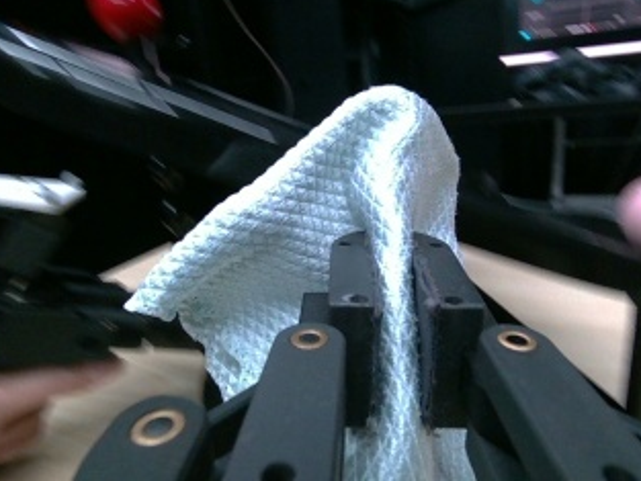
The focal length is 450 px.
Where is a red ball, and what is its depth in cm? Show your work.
Position in the image: (132, 21)
Endpoints: (93, 16), (162, 16)
Apparent size = 162 - 93 = 69 px
Actual size ≈ 3.4 cm
Distance from the camera = focal length × actual size / apparent size = 450 × 3.4 / 69 = 22.2 cm
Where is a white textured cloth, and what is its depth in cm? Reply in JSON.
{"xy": [365, 179], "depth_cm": 8.4}
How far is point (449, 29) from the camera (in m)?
1.567
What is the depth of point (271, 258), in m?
0.086
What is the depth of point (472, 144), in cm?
144.9
